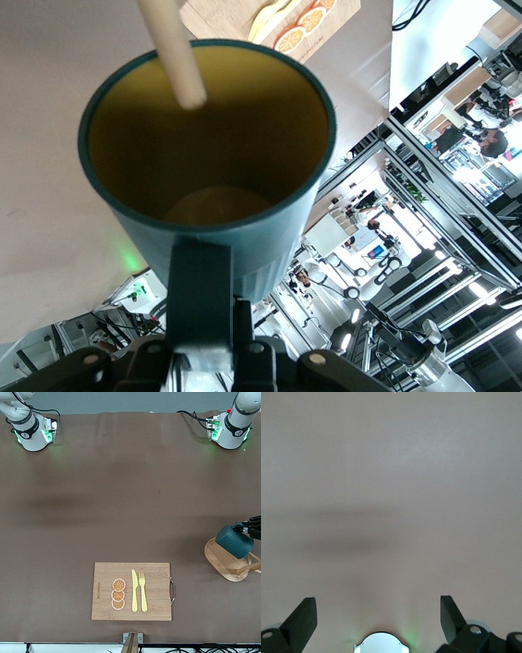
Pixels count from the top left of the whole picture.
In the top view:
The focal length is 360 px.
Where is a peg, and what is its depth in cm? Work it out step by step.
Location: (165, 38)
Opposite edges: (153, 44), (185, 31)
Apparent size = √((185 - 153)² + (44 - 31)²) = 35 px
True size ≈ 1.0 cm
Distance from the camera = focal length × true size / apparent size = 360 × 1.0 / 35 = 10.3 cm
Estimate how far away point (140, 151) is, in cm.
14.2
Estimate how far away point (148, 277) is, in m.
1.15
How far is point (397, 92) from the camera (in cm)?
137.3
